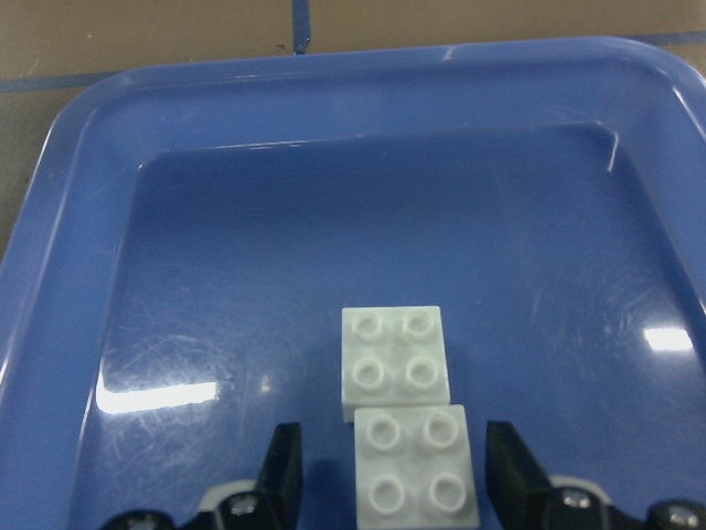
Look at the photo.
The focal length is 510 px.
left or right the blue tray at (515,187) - Right
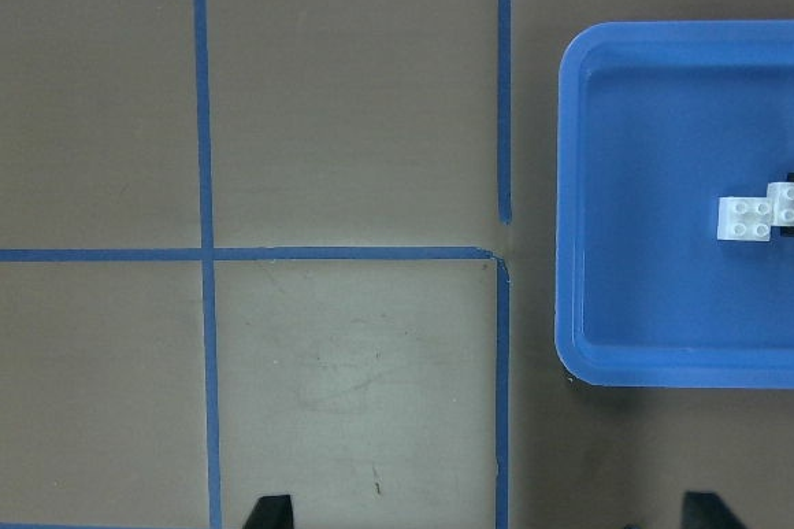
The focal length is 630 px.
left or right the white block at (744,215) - Right
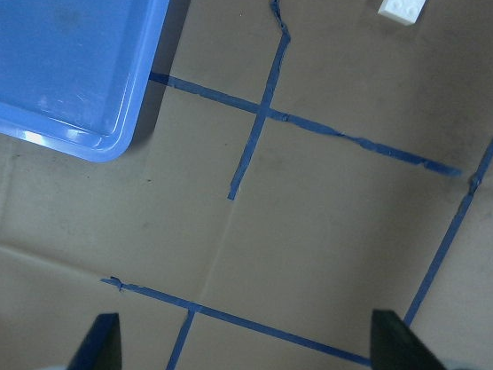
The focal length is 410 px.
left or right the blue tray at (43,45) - Left
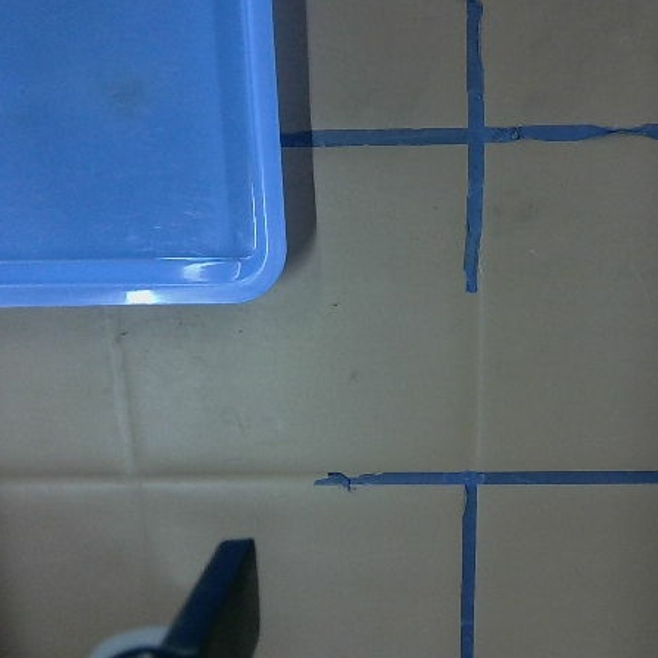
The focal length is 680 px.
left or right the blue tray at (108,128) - Left
